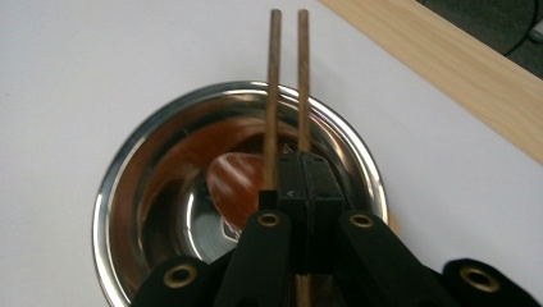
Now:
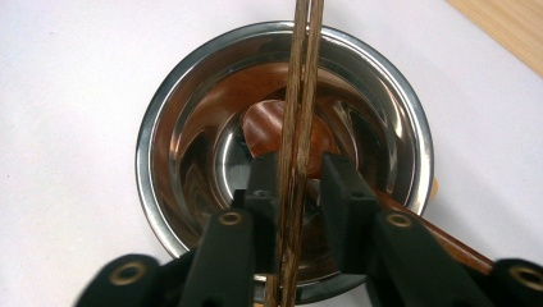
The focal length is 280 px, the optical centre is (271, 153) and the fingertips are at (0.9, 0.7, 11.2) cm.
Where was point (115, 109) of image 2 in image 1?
[75, 170]
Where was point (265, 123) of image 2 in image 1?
[229, 176]
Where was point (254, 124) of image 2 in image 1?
[218, 178]
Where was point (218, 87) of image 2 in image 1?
[180, 144]
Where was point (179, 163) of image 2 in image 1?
[141, 228]
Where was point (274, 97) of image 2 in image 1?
[237, 150]
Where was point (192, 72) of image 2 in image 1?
[153, 132]
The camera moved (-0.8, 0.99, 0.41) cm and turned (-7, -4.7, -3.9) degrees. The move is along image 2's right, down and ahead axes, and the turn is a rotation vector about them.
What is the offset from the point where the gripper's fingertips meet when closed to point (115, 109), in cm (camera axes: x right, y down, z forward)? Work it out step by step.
Same point in image 1: (75, 170)
Lens distortion: small
Corrected for the turn = (75, 170) rotated by (7, 4.7, 3.9) degrees = (107, 124)
Shift in y = 124 - 109 = 15 px
Pixels from centre = 124 - 153 = -29 px
Depth = (focal length · move down - pixels from centre · move ahead) / shift = (280 · 0.99 - (-29) · 0.41) / 15 = (277.2 - (-11.89)) / 15 = 289.09 / 15 = 19.3 cm
Right of the camera = (x - centre x) · depth / focal length = (115 - 271) · 19.3 / 280 = -10.8 cm
Down from the camera = (y - centre y) · depth / focal length = (109 - 153) · 19.3 / 280 = -3.0 cm
From the fingertips = (right, down, depth) - fingertips = (-10.8, -3.0, 19.3) - (0.9, 0.7, 11.2) = (-11.7, -3.7, 8.1) cm
Would closing now pinch that exact spot? no
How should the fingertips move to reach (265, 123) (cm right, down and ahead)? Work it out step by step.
Same point in image 1: (229, 176)
Lens distortion: small
Corrected for the turn = (229, 176) rotated by (7, 4.7, 3.9) degrees = (252, 140)
Shift in y = 140 - 123 = 17 px
Pixels from centre = 140 - 153 = -13 px
Depth = (focal length · move down - pixels from centre · move ahead) / shift = (280 · 0.99 - (-13) · 0.41) / 17 = (277.2 - (-5.33)) / 17 = 282.53 / 17 = 16.6 cm
Right of the camera = (x - centre x) · depth / focal length = (265 - 271) · 16.6 / 280 = -0.4 cm
Down from the camera = (y - centre y) · depth / focal length = (123 - 153) · 16.6 / 280 = -1.8 cm
From the fingertips = (right, down, depth) - fingertips = (-0.4, -1.8, 16.6) - (0.9, 0.7, 11.2) = (-1.3, -2.5, 5.4) cm
Would closing now pinch that exact spot? no
